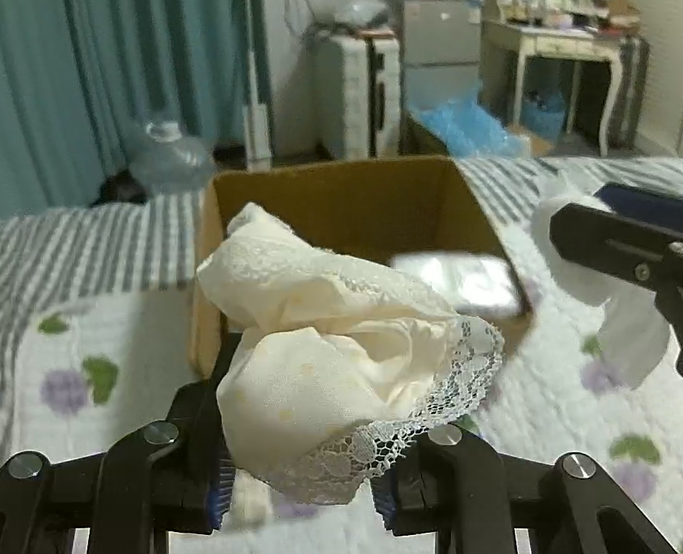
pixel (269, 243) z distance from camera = 0.10 metres
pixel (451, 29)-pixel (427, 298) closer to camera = Pixel (427, 298)
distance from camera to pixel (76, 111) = 1.66 metres
